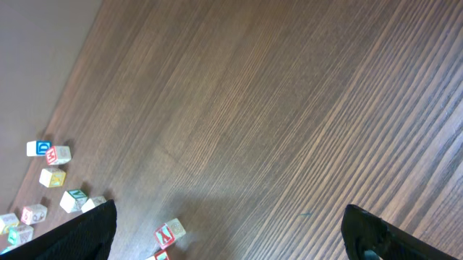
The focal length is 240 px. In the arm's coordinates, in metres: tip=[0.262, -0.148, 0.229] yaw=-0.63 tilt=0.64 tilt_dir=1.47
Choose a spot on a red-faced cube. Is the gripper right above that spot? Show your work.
Red-faced cube: pixel (171, 231)
Where the gripper would land: (291, 173)
Offset right in the image ≈ -0.182 m
Offset up in the image ≈ -0.093 m
Image right, in the arm's axes = (cos(yaw), sin(yaw)) = (cos(-0.63), sin(-0.63)) = (0.808, -0.589)
Image up, in the arm's axes = (-sin(yaw), cos(yaw)) = (0.589, 0.808)
Move = offset right × image right + offset up × image up = -0.182 × (0.808, -0.589) + (-0.093) × (0.589, 0.808) = (-0.202, 0.032) m
New position = tip + move = (0.262, -0.148) + (-0.202, 0.032) = (0.060, -0.116) m
Length of the move = √((-0.202)² + 0.032²) = 0.205 m
Lined up (within 0.02 m)? 0.205 ≥ 0.02, so no
